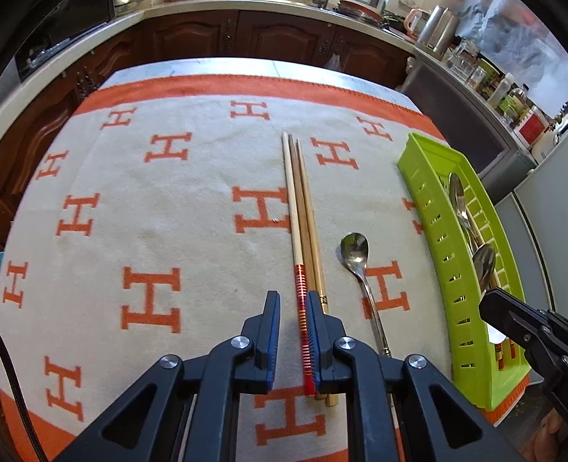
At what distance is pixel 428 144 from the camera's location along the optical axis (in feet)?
0.774

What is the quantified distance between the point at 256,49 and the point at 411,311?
3.055ft

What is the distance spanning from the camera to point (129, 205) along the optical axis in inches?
6.41

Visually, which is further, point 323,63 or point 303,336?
point 323,63

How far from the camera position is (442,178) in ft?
0.889

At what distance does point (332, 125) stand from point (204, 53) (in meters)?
0.745

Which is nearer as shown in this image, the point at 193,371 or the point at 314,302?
the point at 193,371

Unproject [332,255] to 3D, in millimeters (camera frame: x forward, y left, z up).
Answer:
(176, -37, -19)

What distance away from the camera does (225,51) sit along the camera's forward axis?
0.653 metres

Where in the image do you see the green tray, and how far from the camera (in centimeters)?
[437,225], 19.1 centimeters

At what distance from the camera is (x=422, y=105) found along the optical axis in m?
0.703

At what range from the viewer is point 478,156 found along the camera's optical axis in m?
0.500

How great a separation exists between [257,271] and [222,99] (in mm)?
231

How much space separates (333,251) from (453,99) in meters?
0.824

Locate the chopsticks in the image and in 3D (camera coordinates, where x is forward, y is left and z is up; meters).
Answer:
(303, 225), at (0.180, -0.015, 0.004)

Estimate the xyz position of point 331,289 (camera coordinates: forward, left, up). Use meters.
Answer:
(0.162, -0.035, -0.042)

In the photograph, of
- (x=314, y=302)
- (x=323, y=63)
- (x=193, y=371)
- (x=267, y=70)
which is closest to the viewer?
(x=193, y=371)

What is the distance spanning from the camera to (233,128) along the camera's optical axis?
0.230 meters

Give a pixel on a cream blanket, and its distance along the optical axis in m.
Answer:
[170, 210], 0.168 m

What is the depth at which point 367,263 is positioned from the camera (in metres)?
0.178
